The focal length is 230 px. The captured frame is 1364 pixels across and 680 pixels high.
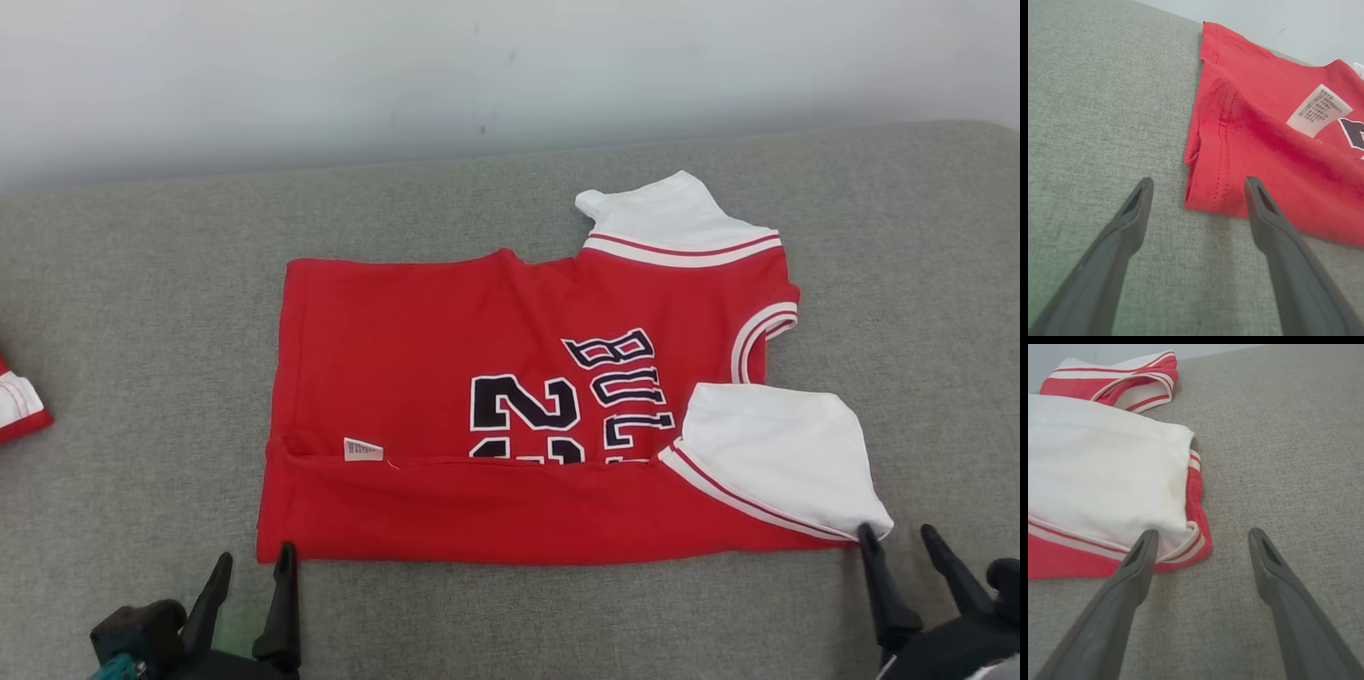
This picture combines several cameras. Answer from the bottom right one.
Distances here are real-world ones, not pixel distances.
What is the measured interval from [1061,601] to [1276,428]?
18.0 cm

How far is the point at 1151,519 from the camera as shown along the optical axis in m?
0.12

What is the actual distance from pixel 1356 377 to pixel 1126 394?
8.57 inches

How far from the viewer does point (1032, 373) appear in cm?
50.6

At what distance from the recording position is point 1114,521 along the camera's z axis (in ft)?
0.40

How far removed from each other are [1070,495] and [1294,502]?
0.13m

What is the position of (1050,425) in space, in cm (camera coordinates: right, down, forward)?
(-9.3, -5.5, 15.5)

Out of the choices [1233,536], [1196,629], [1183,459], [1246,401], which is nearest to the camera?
[1196,629]

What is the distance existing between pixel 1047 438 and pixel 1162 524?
0.10 m

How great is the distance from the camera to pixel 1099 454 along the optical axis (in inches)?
5.90

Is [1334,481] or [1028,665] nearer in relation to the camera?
[1028,665]

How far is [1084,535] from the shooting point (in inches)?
4.95

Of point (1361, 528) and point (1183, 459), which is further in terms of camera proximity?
point (1183, 459)

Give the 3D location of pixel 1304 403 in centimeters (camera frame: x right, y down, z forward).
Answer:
(9.2, -9.1, 19.1)

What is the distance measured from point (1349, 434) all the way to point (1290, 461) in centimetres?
5.2

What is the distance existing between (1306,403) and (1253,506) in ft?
0.40

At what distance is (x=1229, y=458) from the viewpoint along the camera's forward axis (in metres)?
0.16

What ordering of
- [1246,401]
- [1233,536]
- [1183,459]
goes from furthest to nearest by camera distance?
[1246,401], [1183,459], [1233,536]

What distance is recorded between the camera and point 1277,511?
127 millimetres

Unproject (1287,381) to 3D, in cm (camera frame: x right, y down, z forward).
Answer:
(8.9, -12.8, 22.4)

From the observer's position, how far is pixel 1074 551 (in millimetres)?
129

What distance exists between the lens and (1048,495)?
0.14 meters

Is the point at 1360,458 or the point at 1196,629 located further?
the point at 1360,458
